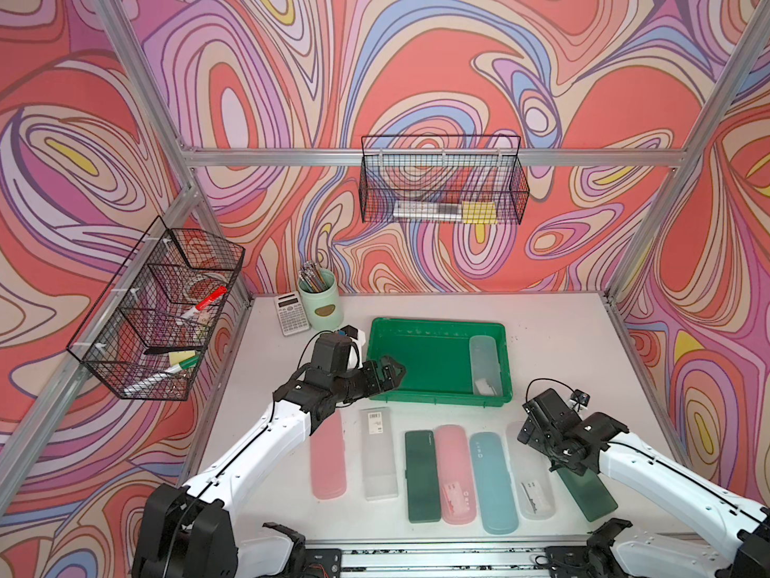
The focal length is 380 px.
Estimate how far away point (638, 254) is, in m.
1.131
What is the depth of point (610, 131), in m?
0.896
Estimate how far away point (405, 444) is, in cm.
89.5
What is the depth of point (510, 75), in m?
0.812
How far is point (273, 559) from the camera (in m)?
0.604
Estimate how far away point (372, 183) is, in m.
0.993
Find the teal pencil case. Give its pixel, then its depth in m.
(496, 502), 0.822 m
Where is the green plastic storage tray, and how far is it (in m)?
(434, 354), 1.102 m
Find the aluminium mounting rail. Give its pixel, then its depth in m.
(498, 568), 0.773 m
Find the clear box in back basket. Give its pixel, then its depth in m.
(405, 210), 0.833 m
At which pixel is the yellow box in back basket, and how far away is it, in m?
(486, 211), 0.929 m
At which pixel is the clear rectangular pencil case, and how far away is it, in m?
(378, 438), 0.912 m
